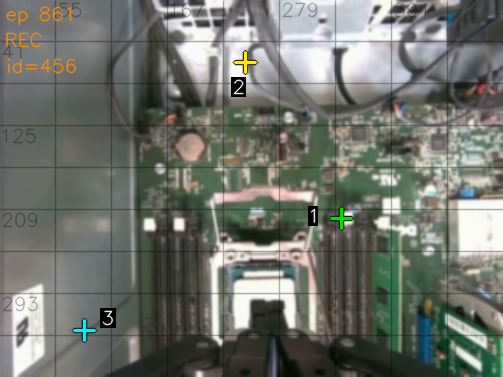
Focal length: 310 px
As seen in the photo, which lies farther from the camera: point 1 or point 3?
point 1
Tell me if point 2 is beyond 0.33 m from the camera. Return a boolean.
false
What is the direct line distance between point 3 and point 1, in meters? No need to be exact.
0.17 m
